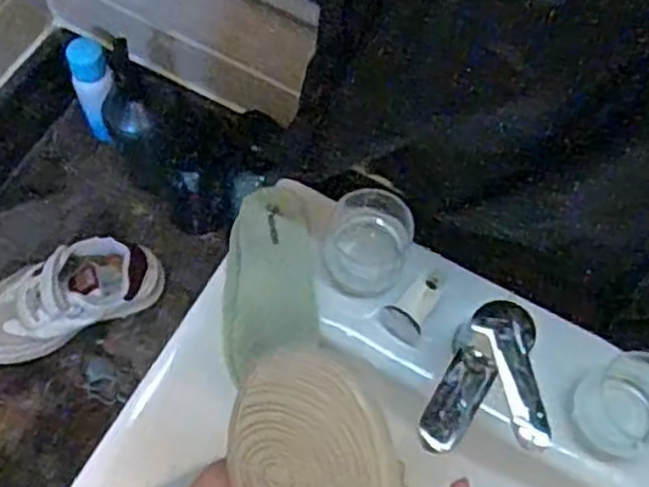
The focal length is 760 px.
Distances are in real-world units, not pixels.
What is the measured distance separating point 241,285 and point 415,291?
0.154 m

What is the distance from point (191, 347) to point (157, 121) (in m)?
0.249

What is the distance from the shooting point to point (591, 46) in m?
0.588

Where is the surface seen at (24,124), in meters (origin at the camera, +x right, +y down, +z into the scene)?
(-0.335, -0.133, 0.835)

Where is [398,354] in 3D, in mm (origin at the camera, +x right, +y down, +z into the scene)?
(64, 96, 651)

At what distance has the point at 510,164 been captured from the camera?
2.075ft

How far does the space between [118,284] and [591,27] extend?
0.491m

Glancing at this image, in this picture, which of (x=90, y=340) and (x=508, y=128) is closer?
(x=508, y=128)

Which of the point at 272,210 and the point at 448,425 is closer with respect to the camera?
the point at 448,425

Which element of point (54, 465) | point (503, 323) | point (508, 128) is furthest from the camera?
point (54, 465)

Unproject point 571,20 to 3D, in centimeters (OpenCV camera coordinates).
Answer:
(18.9, -17.1, 58.6)

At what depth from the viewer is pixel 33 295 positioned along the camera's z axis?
0.744 m

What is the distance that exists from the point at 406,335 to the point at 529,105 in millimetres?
215

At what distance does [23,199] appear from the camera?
2.772 ft

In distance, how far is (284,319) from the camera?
0.668m

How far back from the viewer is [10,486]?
71.9 centimetres

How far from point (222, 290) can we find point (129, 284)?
0.424 ft

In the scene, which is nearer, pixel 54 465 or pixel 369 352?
pixel 369 352

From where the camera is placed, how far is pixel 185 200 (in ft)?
2.621

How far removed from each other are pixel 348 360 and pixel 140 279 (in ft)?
0.796

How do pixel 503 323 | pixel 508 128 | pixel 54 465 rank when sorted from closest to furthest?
pixel 503 323 < pixel 508 128 < pixel 54 465

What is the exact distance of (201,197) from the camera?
794 millimetres

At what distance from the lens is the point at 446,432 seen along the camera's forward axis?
0.573 meters
